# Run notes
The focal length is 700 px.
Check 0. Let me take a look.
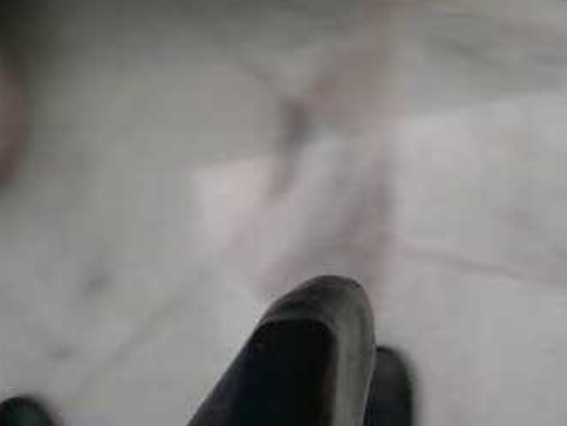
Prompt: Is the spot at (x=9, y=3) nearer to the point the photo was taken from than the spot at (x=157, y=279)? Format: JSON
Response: {"answer": false}

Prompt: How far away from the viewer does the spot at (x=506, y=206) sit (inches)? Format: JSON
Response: {"answer_in": 24.7}

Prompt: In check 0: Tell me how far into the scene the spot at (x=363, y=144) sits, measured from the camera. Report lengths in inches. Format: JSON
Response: {"answer_in": 26.5}

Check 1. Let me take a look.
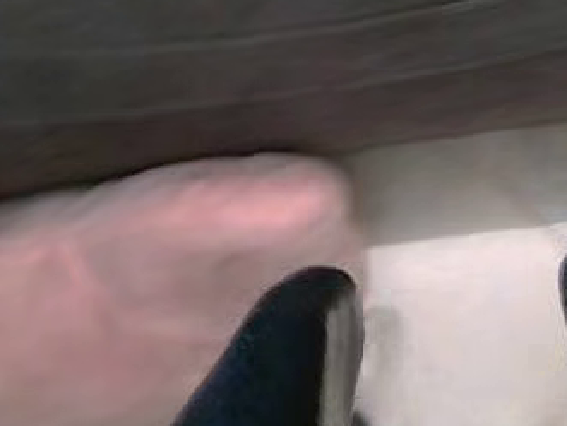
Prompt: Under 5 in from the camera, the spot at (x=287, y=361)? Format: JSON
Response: {"answer": true}

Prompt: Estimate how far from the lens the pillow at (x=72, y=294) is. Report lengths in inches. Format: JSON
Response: {"answer_in": 14.3}

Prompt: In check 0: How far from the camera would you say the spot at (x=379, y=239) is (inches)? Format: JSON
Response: {"answer_in": 25.1}

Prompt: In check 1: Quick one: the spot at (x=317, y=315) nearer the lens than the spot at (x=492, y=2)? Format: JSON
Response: {"answer": true}

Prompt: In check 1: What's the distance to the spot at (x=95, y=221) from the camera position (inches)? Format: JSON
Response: {"answer_in": 13.9}

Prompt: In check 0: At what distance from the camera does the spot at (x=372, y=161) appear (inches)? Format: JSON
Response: {"answer_in": 26.1}

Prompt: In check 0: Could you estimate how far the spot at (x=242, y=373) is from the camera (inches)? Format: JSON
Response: {"answer_in": 2.6}

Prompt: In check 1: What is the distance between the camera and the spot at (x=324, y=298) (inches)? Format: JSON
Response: {"answer_in": 3.1}

